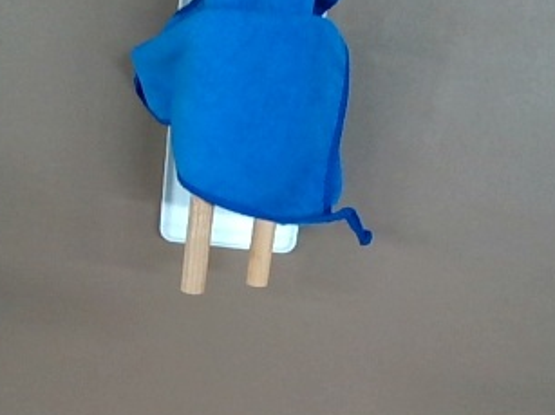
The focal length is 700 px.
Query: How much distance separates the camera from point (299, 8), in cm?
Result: 41.0
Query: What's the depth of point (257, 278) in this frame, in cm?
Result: 44.9
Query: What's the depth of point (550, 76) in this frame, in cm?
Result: 54.1
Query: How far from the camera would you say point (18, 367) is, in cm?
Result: 55.0
